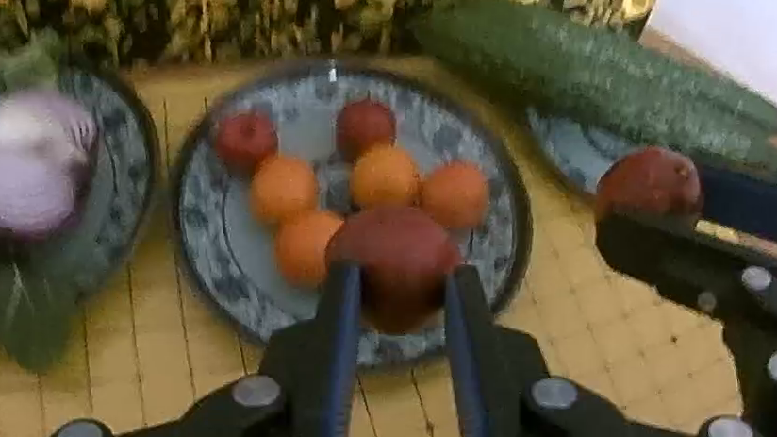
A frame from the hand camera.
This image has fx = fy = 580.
Would the test x > width / 2 evaluate to true for the small dark-red round fruit seen at <243, 138>?
no
If the camera panned right, would the blue-patterned fruit plate seen at <228, 253>'s distance from the centre of the view grow?
yes
Starting from the centre of the picture, which direction leads away from the blue-patterned fruit plate seen at <228, 253>, left or right?
right
After turning this image 90 degrees to the left, is the small dark-red round fruit seen at <243, 138> in the top or bottom half?
bottom
